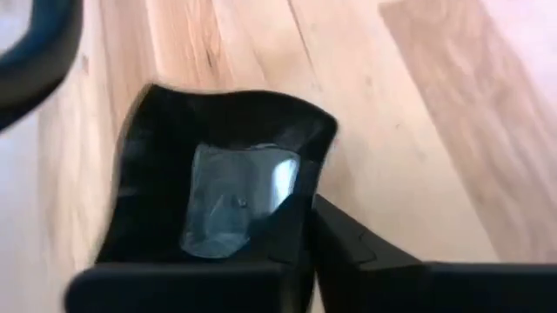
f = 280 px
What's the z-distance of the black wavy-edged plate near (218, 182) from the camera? About 5.3in
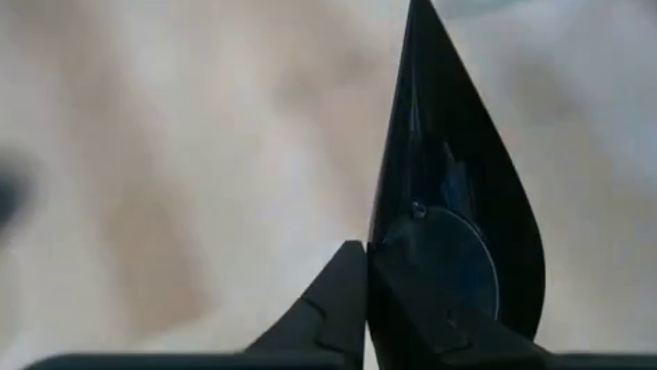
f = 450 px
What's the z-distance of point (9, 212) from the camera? About 9.0in
